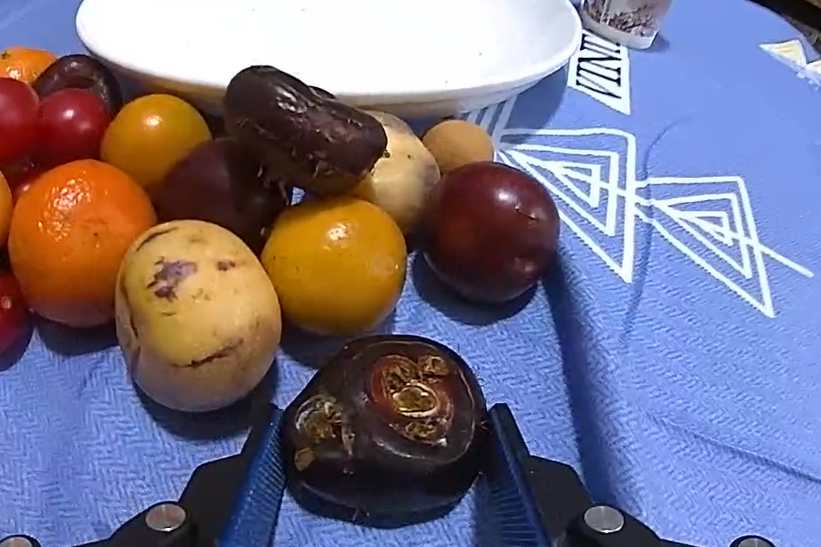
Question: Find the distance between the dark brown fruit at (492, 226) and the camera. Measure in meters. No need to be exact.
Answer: 0.14 meters

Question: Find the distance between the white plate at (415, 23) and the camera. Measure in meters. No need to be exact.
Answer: 0.27 meters

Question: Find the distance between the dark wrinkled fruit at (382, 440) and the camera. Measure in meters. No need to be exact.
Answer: 0.10 meters

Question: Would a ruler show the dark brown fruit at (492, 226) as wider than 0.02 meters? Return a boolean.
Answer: True

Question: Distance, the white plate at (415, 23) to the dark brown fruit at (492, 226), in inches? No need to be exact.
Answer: 7 inches

